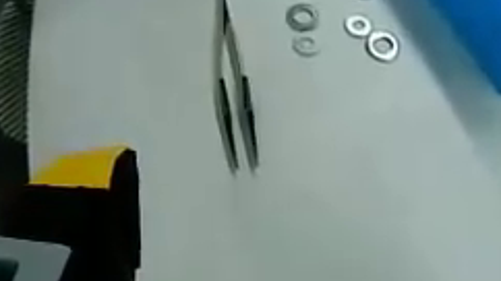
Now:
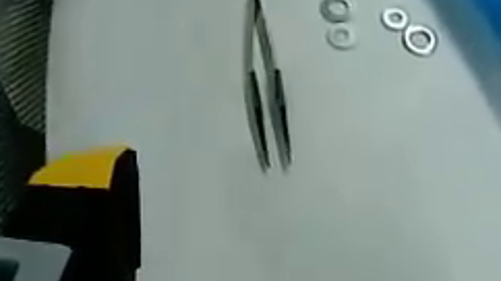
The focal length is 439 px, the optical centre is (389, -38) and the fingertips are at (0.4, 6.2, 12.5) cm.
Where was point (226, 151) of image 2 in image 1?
[199, 156]
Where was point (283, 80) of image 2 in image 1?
[251, 87]
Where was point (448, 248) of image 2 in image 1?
[415, 247]
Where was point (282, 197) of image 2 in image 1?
[255, 199]
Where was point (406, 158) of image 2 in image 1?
[371, 159]
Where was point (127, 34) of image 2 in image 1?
[102, 47]
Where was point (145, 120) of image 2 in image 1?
[123, 129]
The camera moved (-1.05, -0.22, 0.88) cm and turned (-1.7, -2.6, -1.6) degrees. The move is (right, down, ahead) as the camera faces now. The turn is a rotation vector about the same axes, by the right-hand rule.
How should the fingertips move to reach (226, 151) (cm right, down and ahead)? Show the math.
In image 1: (199, 156)
Lens distortion: too large to triangulate
Depth by eye ≈ 17.6 cm
Right of the camera ≈ -7.4 cm
Down from the camera ≈ 8.6 cm
From the fingertips = (right, down, depth) - fingertips = (-7.4, 8.6, 17.6) - (0.4, 6.2, 12.5) = (-7.8, 2.4, 5.1) cm
Between the fingers? no
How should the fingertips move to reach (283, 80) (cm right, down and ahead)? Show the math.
In image 1: (251, 87)
Lens distortion: too large to triangulate
Depth by eye ≈ 20.8 cm
Right of the camera ≈ -5.2 cm
Down from the camera ≈ 5.9 cm
From the fingertips = (right, down, depth) - fingertips = (-5.2, 5.9, 20.8) - (0.4, 6.2, 12.5) = (-5.6, -0.3, 8.3) cm
Between the fingers? no
